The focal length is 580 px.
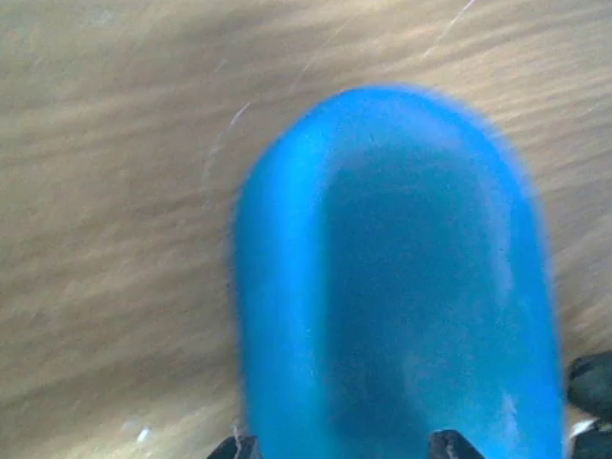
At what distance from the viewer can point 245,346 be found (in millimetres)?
131

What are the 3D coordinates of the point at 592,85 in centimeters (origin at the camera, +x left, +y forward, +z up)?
(-9.2, 18.3, 4.6)

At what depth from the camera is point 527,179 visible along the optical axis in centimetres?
16.9

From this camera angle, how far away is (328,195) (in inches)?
4.25

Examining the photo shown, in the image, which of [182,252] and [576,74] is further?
[576,74]

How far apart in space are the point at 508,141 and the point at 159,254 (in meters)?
0.105

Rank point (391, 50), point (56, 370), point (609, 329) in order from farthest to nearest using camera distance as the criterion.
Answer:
point (609, 329) > point (391, 50) > point (56, 370)

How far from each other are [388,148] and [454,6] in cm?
7.7

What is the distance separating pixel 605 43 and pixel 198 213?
0.146m

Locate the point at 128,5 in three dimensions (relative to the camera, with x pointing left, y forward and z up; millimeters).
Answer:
(39, 131, 49)

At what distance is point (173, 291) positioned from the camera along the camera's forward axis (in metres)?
0.129

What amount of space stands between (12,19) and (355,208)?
80 millimetres

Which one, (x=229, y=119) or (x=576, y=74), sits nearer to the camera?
(x=229, y=119)

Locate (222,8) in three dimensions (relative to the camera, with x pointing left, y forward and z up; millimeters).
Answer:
(19, 139, 52)

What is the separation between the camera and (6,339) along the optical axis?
11.6 cm

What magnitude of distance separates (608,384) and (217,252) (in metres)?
0.113

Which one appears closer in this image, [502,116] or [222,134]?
[222,134]

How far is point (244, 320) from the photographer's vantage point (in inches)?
5.19

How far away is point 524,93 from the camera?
17.1cm

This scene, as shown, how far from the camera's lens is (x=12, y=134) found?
0.120 meters

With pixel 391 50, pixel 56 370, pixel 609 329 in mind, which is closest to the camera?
pixel 56 370

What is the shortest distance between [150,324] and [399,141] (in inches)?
2.59

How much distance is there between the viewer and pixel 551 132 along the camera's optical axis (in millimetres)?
174
